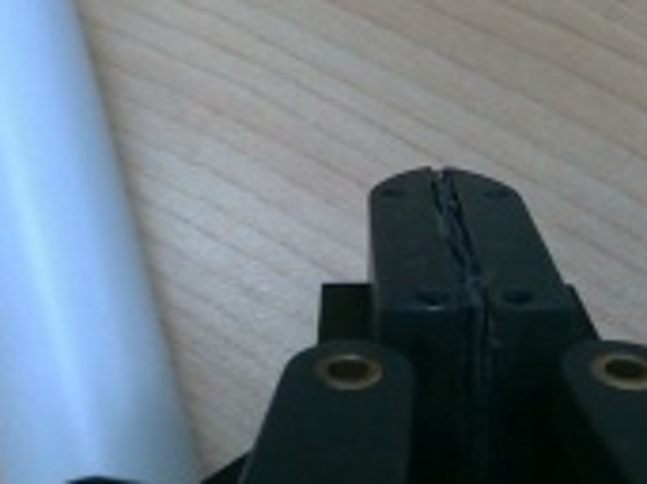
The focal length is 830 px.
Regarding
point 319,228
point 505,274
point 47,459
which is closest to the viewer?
point 505,274

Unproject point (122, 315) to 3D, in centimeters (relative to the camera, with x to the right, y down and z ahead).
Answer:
(-2.9, 1.1, 12.4)

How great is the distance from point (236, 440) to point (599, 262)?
66 millimetres

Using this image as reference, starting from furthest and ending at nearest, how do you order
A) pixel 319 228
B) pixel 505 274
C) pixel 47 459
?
pixel 319 228, pixel 47 459, pixel 505 274

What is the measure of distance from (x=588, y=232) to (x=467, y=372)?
70mm

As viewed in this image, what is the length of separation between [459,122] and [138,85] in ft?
0.190

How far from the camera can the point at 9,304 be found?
12.3 centimetres

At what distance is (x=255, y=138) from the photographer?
0.144 metres

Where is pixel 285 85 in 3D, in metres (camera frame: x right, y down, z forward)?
(-0.007, -0.028, 0.148)

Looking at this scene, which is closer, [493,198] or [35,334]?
[493,198]

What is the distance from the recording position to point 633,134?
0.476 feet

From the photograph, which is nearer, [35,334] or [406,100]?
[35,334]

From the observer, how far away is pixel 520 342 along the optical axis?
7.6 cm

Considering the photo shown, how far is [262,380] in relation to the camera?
0.429ft

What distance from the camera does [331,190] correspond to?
0.141 meters

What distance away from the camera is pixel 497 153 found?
144 millimetres

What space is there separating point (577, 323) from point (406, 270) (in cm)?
1.7

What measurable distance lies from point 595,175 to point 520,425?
7.6cm

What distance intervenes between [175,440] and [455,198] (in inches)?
2.18

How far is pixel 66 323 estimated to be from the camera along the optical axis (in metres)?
0.121

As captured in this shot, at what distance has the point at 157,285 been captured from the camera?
136 millimetres

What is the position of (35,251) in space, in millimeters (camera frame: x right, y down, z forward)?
(-42, 1, 123)
